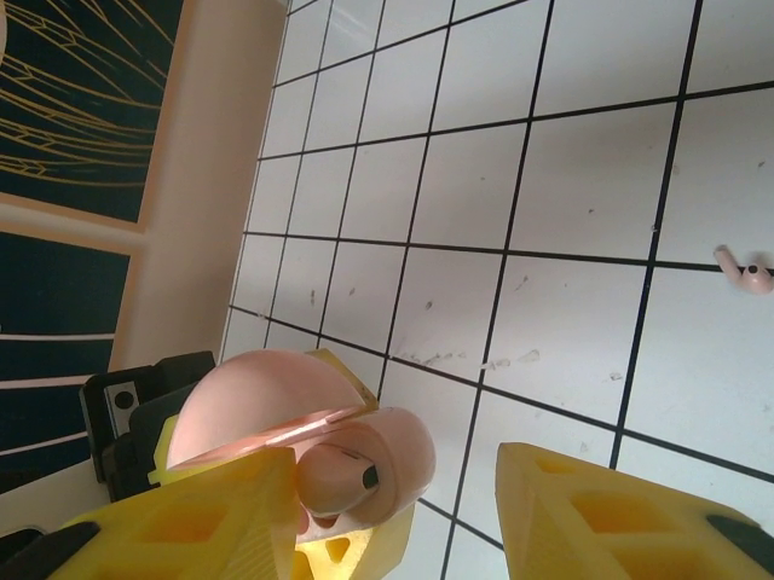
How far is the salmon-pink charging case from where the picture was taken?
Around 86 mm.
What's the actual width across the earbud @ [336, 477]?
Around 14 mm.
